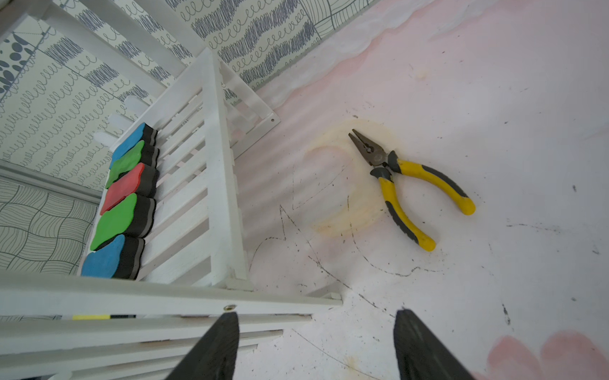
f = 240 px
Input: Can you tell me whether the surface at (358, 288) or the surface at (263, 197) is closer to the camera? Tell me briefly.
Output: That would be the surface at (358, 288).
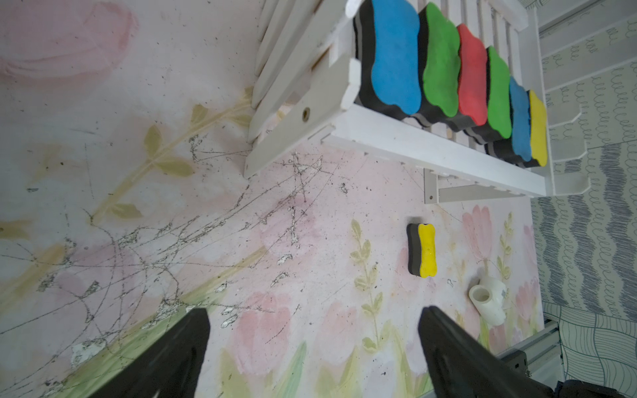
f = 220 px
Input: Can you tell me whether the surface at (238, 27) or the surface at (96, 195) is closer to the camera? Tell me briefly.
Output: That would be the surface at (96, 195).
